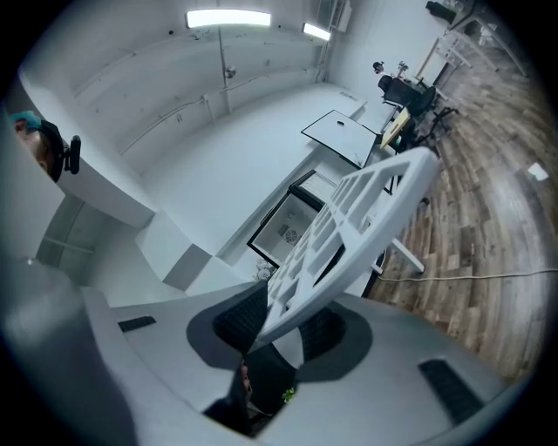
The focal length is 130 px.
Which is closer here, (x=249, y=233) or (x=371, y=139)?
(x=249, y=233)

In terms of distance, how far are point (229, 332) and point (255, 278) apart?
2.086 feet

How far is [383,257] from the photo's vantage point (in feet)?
4.108

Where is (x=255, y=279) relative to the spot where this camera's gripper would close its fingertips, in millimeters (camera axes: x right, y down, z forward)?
(-118, 252, 539)

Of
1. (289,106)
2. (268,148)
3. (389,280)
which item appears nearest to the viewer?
(389,280)

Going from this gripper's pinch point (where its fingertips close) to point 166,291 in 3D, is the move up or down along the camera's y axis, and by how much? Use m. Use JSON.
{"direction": "down", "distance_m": 0.492}

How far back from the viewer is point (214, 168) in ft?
4.179

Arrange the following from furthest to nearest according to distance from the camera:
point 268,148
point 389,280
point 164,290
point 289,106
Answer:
point 289,106
point 268,148
point 389,280
point 164,290

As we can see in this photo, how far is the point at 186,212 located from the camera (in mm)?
1111

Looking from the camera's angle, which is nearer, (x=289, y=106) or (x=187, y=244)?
(x=187, y=244)

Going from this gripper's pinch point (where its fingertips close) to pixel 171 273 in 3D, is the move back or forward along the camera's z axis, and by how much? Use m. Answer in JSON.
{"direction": "forward", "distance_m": 0.663}

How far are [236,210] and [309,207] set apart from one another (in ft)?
2.189

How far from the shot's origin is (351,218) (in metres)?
0.078

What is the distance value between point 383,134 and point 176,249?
3101 mm

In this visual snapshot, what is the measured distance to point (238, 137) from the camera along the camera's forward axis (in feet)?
4.754

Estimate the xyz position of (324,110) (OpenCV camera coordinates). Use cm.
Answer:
(77.6, -188.6, 178.0)

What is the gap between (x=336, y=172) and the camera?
138.4 centimetres

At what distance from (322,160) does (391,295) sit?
156.5 centimetres

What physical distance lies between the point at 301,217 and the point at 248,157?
0.919m

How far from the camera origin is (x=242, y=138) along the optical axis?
144.3 centimetres

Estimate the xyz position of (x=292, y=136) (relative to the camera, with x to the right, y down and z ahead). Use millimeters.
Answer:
(167, -1058, 1474)

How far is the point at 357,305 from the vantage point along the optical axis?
0.063 meters

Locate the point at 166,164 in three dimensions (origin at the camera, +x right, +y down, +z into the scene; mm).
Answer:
(-1443, -725, 1295)

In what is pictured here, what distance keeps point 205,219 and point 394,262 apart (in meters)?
1.915

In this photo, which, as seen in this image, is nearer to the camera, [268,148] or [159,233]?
[159,233]

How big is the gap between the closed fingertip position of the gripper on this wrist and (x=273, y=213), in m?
0.632

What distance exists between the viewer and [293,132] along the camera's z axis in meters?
1.499
